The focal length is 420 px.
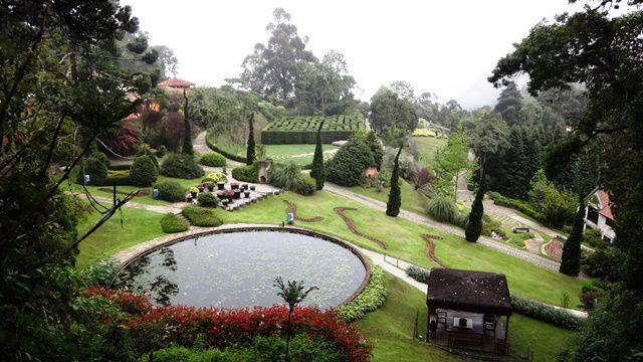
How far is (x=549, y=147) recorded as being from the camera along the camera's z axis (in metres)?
15.4

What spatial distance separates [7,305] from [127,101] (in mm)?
2458

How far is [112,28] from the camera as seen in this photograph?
13.1m

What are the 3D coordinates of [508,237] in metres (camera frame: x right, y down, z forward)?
(16.25, 4.92, 36.75)

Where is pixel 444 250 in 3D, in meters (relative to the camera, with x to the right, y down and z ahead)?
(8.23, 4.67, 28.34)

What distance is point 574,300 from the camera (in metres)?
23.6

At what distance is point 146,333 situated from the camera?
1255cm

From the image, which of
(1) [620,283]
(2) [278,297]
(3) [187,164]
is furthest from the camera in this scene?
(3) [187,164]

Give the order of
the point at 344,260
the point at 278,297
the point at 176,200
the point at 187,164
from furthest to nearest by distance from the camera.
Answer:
the point at 187,164 → the point at 176,200 → the point at 344,260 → the point at 278,297

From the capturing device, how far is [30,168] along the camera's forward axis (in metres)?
5.96

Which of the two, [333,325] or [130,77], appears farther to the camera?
[130,77]

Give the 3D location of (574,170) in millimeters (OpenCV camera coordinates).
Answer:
(29468, -1230, 49406)

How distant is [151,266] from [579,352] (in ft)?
56.4

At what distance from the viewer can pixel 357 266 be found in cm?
2189

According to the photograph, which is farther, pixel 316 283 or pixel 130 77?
pixel 130 77

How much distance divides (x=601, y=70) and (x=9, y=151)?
51.4 feet

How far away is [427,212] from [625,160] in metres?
23.7

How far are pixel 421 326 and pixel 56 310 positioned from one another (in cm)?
1609

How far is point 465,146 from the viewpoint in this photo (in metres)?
44.0

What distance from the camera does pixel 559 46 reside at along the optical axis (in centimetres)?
1367

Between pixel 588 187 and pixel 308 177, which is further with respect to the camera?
pixel 588 187

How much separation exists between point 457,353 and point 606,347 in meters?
6.16

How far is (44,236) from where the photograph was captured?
5.75 meters
